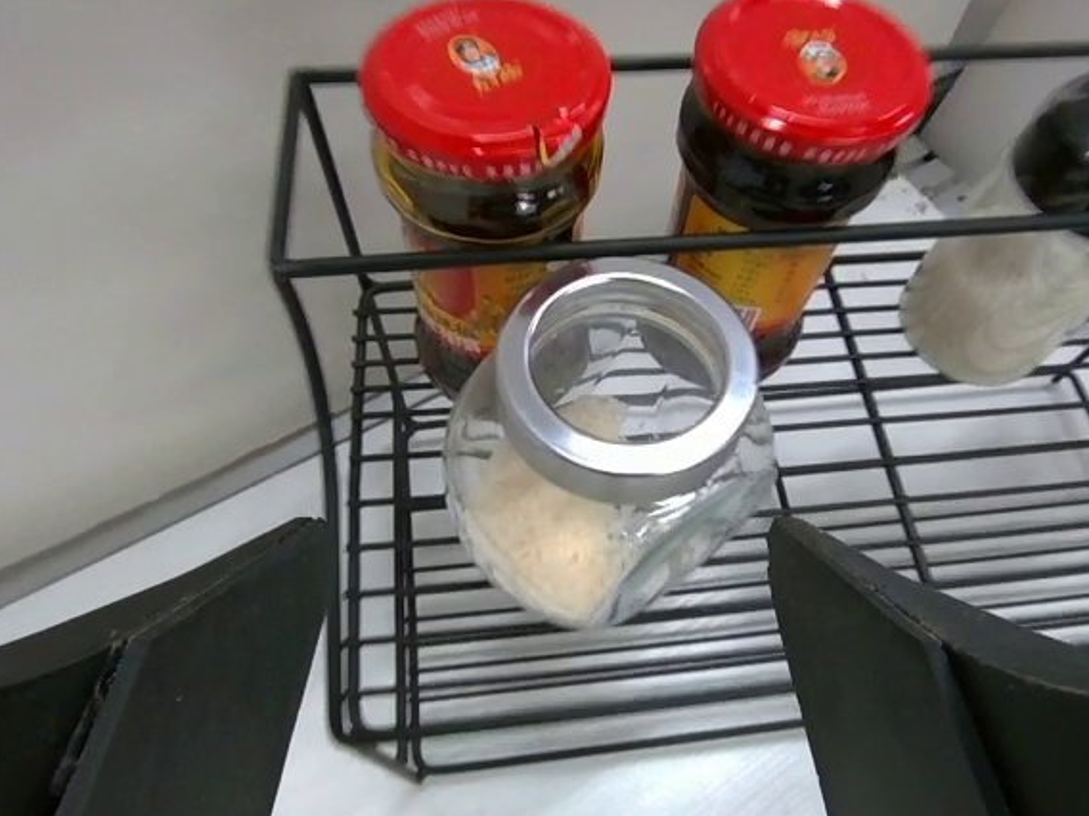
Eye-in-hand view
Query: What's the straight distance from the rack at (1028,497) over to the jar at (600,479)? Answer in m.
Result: Best guess: 0.385m.
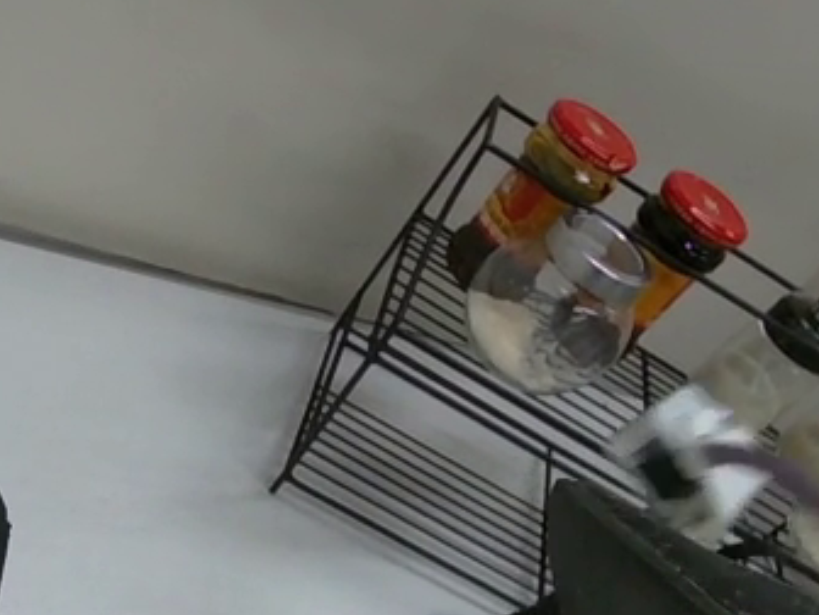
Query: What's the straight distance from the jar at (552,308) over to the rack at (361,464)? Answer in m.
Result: Best guess: 0.206m.
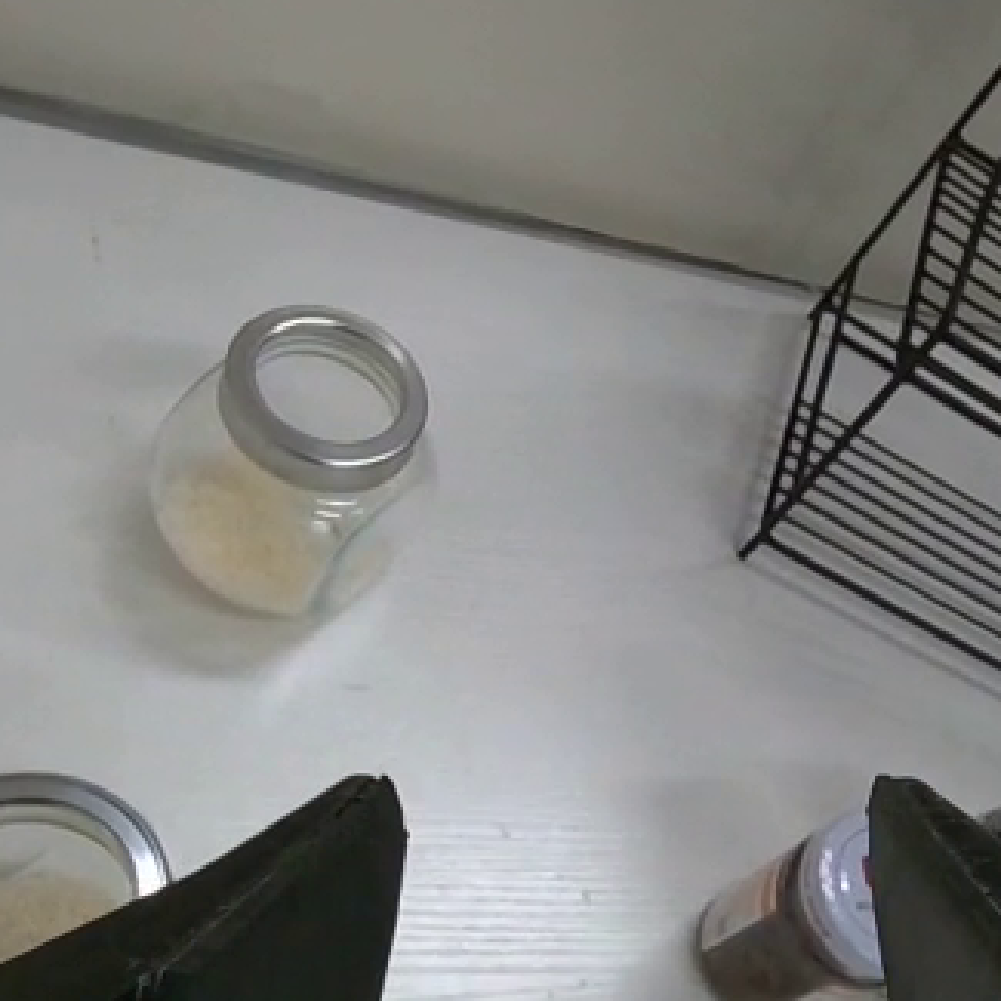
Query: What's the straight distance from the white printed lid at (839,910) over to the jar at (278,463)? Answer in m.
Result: Best guess: 0.241m.
